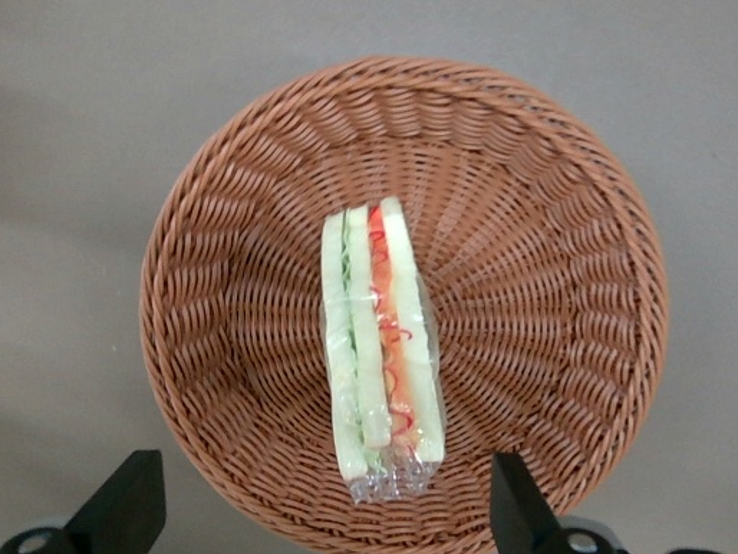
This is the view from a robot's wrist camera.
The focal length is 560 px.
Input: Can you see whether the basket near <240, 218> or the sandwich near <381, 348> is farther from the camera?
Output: the basket
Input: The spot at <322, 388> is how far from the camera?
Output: 0.358 m
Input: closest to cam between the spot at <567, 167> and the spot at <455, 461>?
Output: the spot at <567, 167>
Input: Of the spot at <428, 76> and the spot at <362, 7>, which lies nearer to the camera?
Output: the spot at <428, 76>
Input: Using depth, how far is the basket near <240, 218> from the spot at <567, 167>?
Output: 0.190 m
